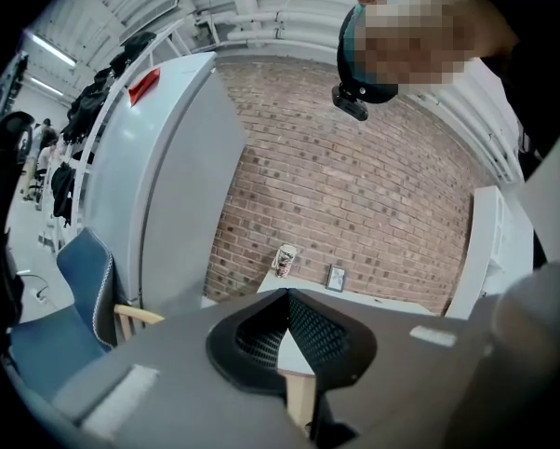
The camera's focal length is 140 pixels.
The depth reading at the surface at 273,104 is 806 mm.
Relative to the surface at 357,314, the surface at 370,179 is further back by 707 mm.
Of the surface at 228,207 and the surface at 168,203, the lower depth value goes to the surface at 168,203.
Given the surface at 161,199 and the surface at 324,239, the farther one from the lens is the surface at 324,239.
